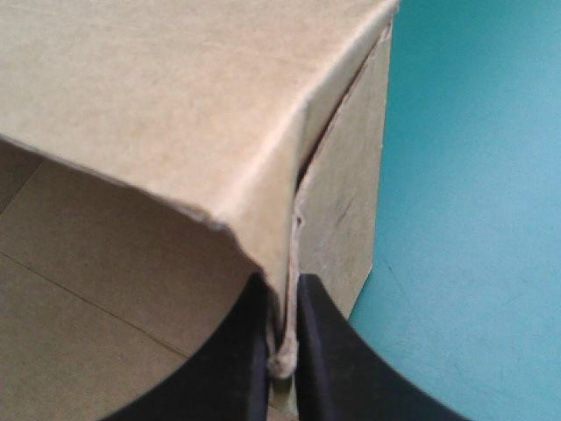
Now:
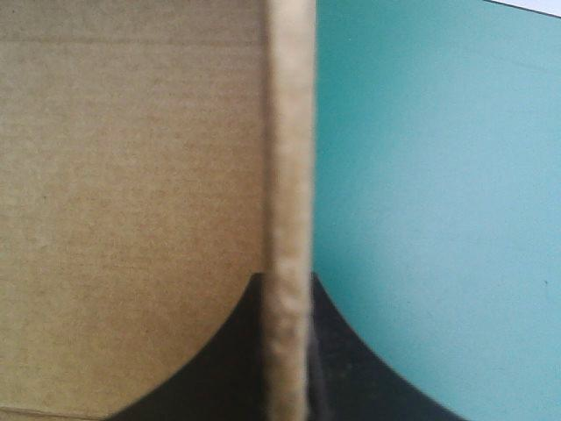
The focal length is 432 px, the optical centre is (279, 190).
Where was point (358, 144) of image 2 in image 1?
[491, 61]
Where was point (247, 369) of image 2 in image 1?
on the gripper
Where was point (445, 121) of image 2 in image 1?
out of view
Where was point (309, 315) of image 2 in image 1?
on the gripper
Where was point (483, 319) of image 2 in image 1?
out of view
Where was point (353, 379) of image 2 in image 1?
on the gripper
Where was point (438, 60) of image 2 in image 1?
out of view
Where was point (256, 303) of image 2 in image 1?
on the gripper
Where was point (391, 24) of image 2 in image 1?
out of view
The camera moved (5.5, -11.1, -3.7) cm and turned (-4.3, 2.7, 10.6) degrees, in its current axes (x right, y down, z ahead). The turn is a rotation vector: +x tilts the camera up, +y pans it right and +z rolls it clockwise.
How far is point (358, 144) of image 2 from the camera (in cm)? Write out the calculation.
Same point in image 1: (491, 61)
Lens distortion: small
With the camera's turn undone = (491, 61) rotated by (4.3, -2.7, -10.6) degrees = (442, -8)
Disparity in y = -8 - 144 = -152 px
Pixels from centre = -8 - 190 = -198 px
Depth = (focal length * move down - pixels from centre * move ahead) / disparity = (432 * (-11.1) - (-198) * (-3.7)) / (-152) = (-4795.2 - 732.6) / (-152) = -5527.8 / (-152) = 36.4 cm
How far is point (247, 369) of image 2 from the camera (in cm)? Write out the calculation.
Same point in image 1: it moves with the camera, so can't triangulate
Depth ~ 7.4 cm
